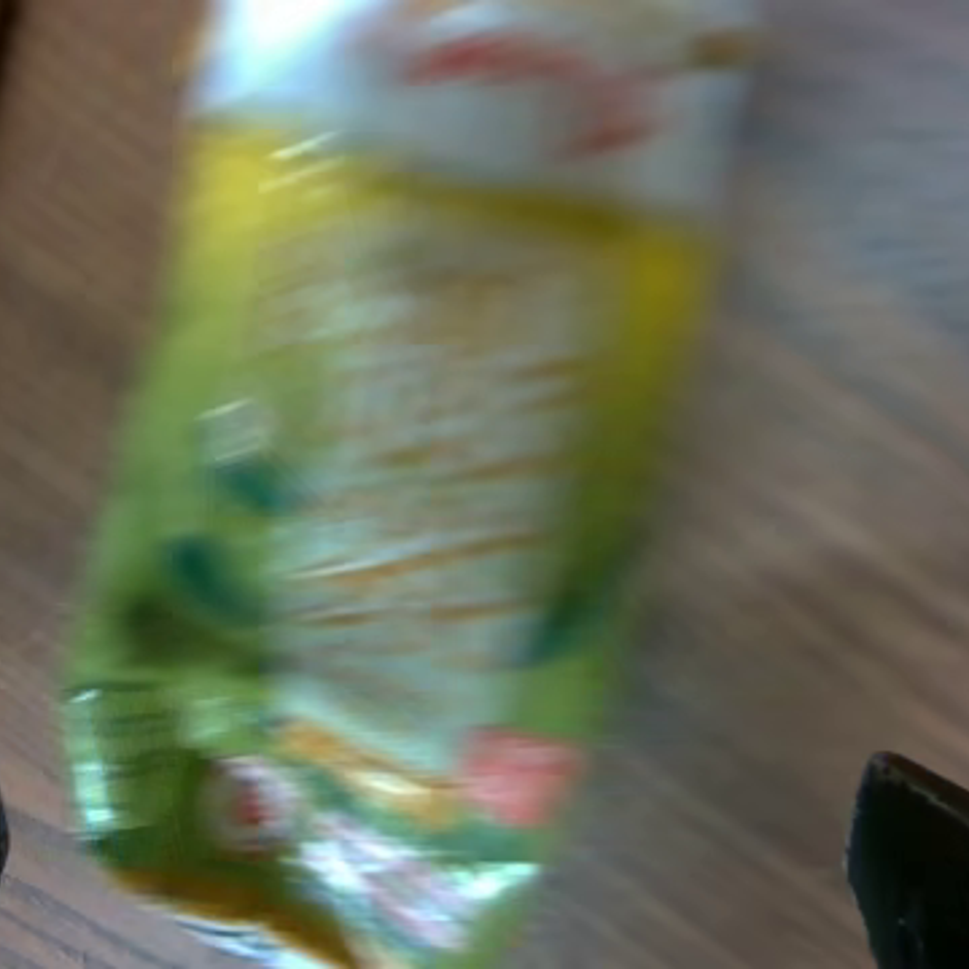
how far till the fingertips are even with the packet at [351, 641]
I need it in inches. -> 0.7
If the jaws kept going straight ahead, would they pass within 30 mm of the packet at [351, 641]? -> yes
